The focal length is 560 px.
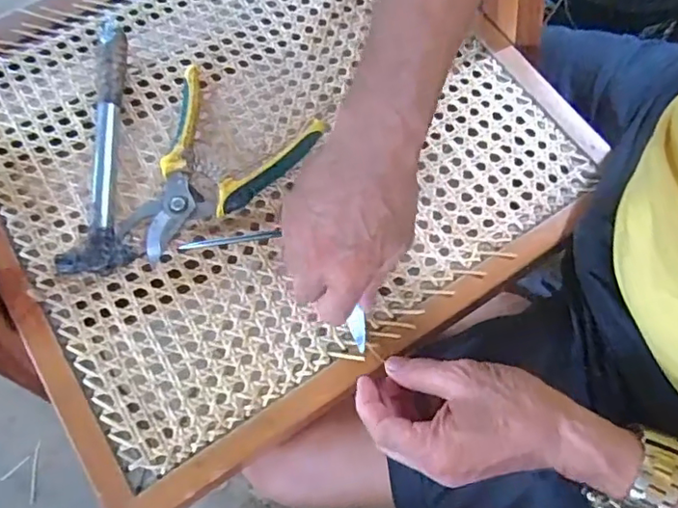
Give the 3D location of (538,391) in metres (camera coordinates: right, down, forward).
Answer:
(0.126, 0.087, 0.351)

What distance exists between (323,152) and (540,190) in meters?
0.226

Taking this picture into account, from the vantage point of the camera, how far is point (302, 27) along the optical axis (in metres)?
0.544

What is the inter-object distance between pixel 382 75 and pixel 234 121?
0.699 feet

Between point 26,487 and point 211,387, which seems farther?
point 26,487

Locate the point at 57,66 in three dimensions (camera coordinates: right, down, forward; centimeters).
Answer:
(-26.5, -17.6, 53.0)

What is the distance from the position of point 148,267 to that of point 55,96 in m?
0.196

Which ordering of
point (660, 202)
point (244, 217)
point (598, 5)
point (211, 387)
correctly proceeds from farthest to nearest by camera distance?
point (598, 5), point (244, 217), point (211, 387), point (660, 202)

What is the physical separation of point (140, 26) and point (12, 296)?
278mm

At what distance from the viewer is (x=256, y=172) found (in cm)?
47.5

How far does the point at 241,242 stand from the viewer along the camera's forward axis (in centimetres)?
46.9

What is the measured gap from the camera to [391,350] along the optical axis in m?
0.439

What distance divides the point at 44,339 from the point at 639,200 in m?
0.454

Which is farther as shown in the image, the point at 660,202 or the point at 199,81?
the point at 199,81

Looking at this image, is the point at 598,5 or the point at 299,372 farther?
the point at 598,5

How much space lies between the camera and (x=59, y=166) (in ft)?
1.615

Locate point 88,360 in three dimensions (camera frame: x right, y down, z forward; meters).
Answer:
(-0.193, 0.082, 0.441)

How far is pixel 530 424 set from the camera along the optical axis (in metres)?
0.342

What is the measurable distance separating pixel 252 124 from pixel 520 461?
0.352m

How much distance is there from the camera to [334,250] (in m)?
0.363

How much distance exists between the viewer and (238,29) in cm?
54.5

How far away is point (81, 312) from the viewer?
1.489 feet

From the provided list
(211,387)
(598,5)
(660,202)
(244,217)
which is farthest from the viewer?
(598,5)
